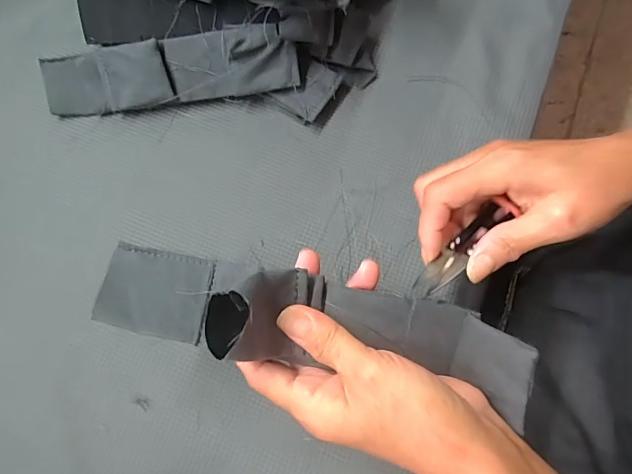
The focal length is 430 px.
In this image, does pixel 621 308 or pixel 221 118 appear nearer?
pixel 621 308

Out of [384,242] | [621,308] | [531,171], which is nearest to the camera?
[531,171]

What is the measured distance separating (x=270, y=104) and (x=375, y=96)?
86 mm

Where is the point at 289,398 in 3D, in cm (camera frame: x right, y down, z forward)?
(-1.3, 7.8, 20.6)

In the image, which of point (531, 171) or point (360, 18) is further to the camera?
point (360, 18)

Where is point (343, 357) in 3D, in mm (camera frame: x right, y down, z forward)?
(12, 55, 195)

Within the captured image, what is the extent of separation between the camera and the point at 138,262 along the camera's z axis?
0.733ft

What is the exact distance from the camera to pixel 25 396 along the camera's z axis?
0.298 m

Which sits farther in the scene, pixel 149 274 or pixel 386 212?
pixel 386 212

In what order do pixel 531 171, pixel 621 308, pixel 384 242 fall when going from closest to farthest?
pixel 531 171 → pixel 621 308 → pixel 384 242

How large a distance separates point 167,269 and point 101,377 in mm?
132

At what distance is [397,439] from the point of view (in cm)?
18.1

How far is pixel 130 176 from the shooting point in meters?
0.345

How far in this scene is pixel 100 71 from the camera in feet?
1.082

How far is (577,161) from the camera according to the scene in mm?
213

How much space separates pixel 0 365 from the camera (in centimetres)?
30.7

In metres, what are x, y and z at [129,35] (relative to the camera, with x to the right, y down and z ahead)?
(-0.150, -0.162, 0.342)

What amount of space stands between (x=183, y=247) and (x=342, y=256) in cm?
12.2

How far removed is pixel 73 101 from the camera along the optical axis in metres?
0.341

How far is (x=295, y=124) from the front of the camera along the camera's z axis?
1.119 ft

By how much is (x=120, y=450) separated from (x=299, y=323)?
17.2cm

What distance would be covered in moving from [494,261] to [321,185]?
5.65 inches

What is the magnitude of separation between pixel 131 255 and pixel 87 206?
151 millimetres
